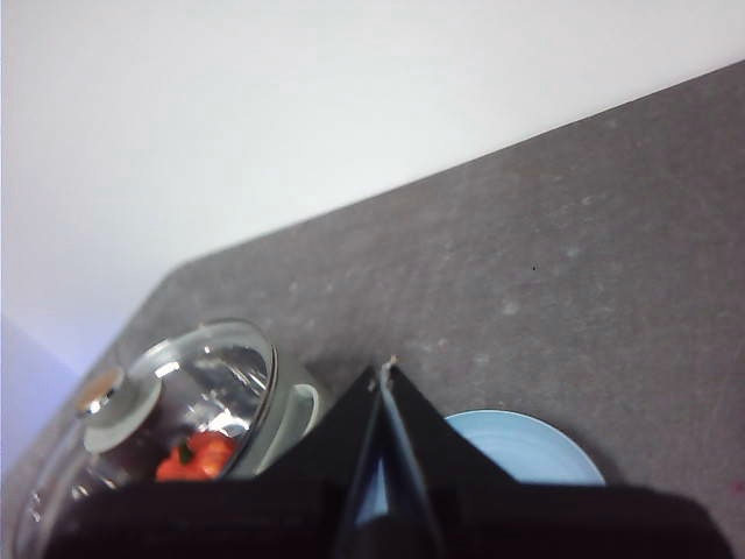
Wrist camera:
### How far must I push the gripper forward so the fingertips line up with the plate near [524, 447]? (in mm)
About 201 mm.

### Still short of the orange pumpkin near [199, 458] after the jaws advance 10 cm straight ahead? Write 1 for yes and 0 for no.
1

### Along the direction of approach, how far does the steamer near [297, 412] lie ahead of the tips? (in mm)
About 207 mm.

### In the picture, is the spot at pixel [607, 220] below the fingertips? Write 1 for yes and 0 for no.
0.

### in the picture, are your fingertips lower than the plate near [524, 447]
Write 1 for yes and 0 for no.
0.

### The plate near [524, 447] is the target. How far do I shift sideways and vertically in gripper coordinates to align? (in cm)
Right: 10.5 cm, then down: 18.5 cm.

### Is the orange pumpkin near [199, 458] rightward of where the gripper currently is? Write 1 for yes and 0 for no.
0

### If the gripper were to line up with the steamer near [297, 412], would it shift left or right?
Left.

